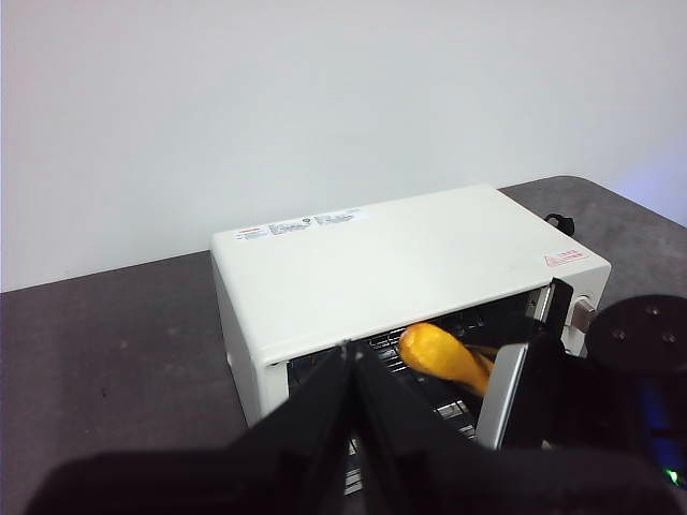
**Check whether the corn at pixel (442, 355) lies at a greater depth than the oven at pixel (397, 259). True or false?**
false

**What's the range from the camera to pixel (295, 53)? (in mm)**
766 mm

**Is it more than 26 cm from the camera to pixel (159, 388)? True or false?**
true

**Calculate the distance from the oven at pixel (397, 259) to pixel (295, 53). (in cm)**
45.0 cm

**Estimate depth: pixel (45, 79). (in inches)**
25.4 in

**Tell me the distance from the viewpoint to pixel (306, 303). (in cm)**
42.2 cm

